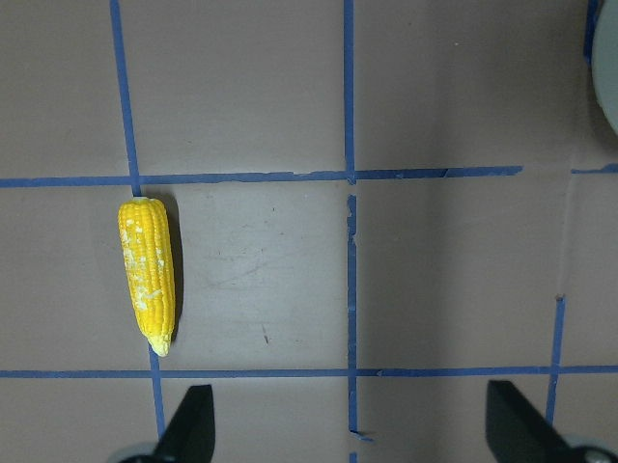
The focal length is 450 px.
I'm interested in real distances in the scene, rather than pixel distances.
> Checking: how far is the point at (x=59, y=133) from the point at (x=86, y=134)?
approx. 0.030 meters
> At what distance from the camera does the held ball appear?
not in this picture
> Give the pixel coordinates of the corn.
(x=148, y=274)
